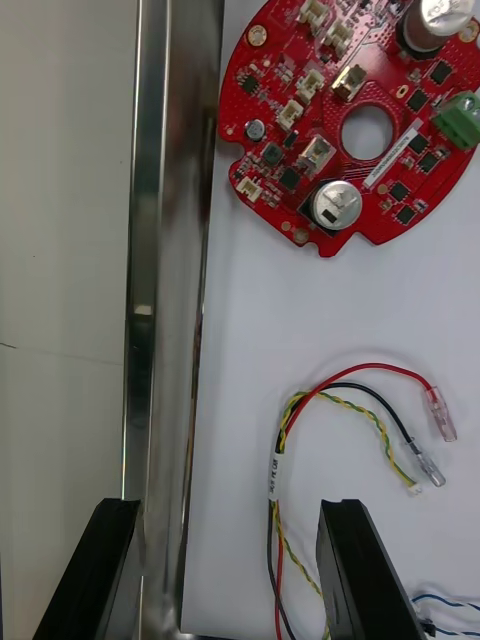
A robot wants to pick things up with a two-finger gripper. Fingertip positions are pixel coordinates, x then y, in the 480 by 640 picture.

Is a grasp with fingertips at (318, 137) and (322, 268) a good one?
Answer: Yes

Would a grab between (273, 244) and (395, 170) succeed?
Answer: Yes

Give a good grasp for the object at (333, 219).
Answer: [[327, 256], [334, 148]]

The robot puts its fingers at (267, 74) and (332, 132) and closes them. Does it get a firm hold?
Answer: Yes

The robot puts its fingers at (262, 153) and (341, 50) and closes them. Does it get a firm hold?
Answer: No

